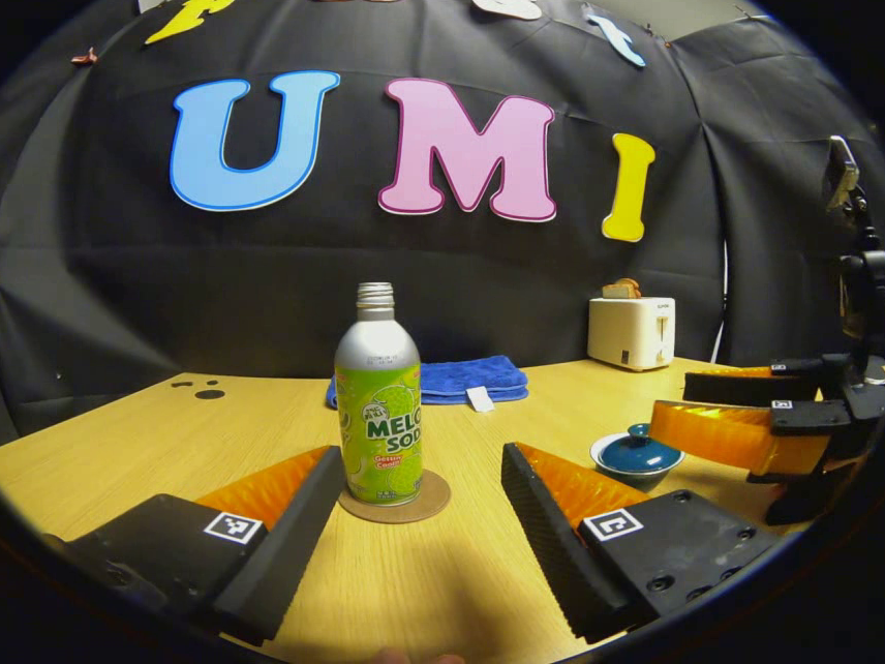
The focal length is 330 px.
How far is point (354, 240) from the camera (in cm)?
48.8
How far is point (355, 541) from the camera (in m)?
0.162
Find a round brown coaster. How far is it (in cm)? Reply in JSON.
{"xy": [427, 505], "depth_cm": 20.6}
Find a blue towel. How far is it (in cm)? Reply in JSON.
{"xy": [450, 375], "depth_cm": 51.8}
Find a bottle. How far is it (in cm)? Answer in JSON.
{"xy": [376, 360], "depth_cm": 18.8}
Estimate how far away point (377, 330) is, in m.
0.197
